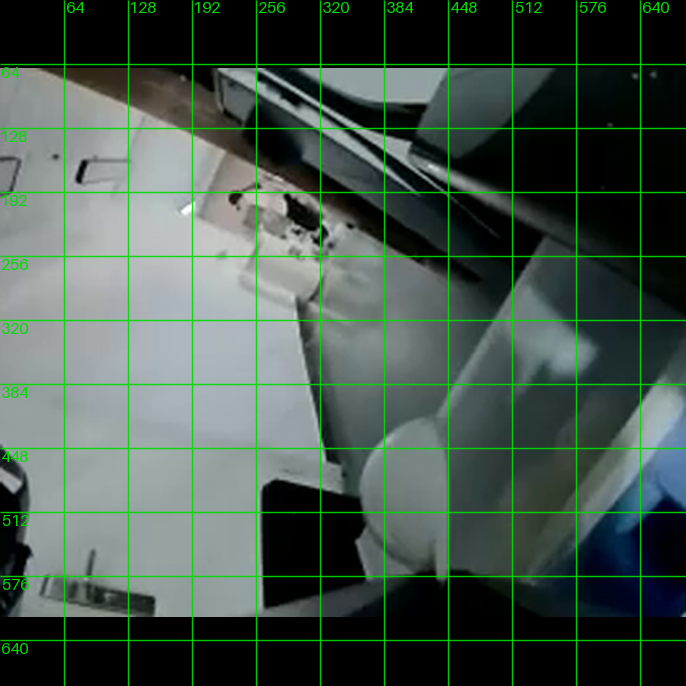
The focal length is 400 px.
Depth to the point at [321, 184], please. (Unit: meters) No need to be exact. It's roughly 1.4 metres from the lens.
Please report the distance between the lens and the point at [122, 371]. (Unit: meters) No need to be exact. Close to 2.3 metres.
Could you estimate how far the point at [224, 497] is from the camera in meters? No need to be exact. 1.8 metres.
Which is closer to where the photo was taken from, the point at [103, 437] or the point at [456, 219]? The point at [456, 219] is closer.
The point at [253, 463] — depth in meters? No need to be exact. The depth is 2.1 metres.
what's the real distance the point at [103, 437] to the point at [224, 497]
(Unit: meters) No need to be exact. About 0.7 metres apart.
